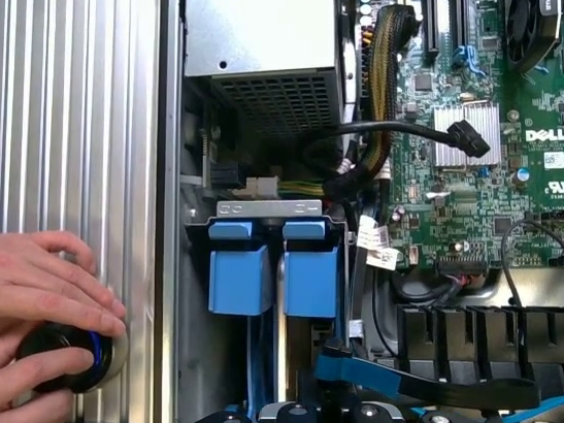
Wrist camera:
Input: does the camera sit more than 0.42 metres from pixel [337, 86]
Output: no
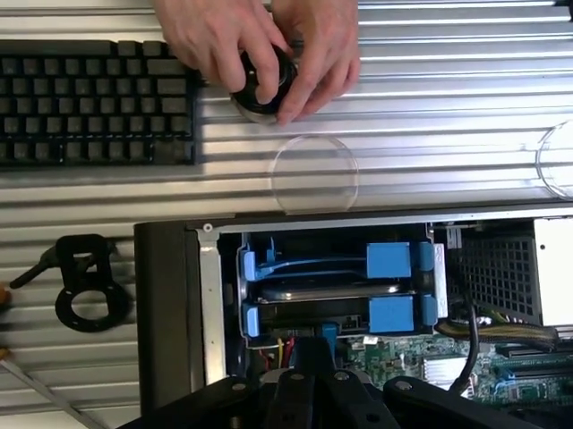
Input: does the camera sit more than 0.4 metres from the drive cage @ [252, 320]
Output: no
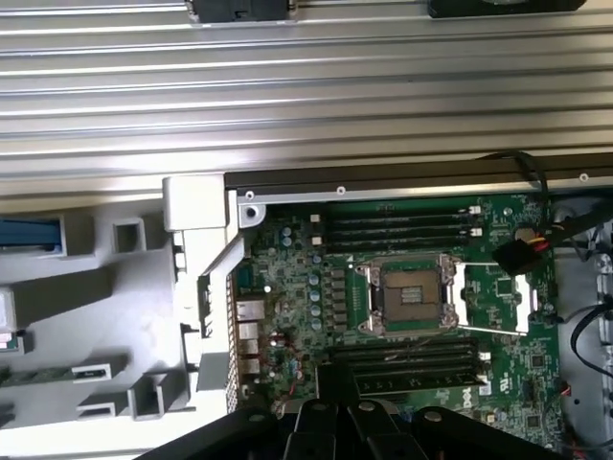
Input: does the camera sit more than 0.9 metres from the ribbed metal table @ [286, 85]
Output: no
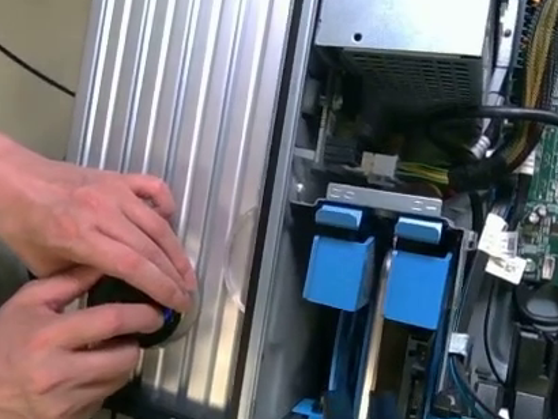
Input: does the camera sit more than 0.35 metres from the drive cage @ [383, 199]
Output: no
